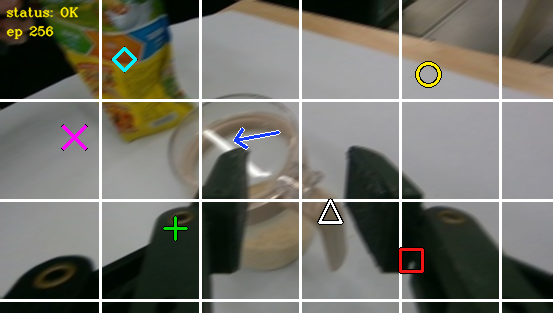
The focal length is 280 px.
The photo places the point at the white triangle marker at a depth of 5.7 inches.
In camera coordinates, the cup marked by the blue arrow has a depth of 7.7 inches.
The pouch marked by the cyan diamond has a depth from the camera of 10.6 inches.
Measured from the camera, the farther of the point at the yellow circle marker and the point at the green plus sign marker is the point at the yellow circle marker.
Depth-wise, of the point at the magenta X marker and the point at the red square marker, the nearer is the point at the red square marker.
